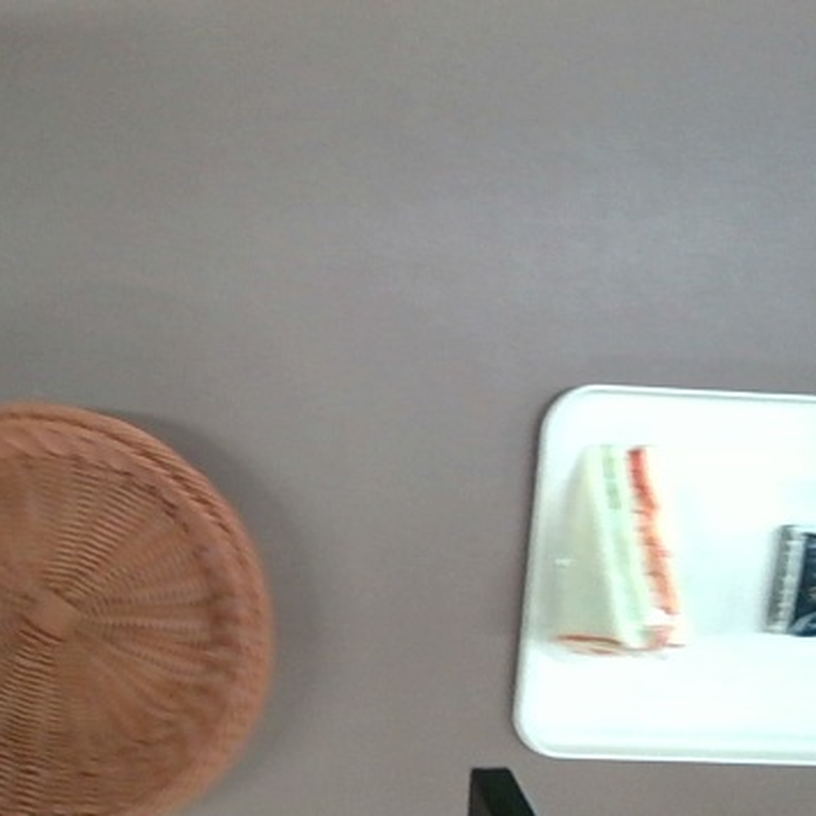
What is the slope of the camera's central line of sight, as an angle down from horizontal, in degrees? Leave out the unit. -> 82
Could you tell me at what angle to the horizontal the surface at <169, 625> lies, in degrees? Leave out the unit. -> 0
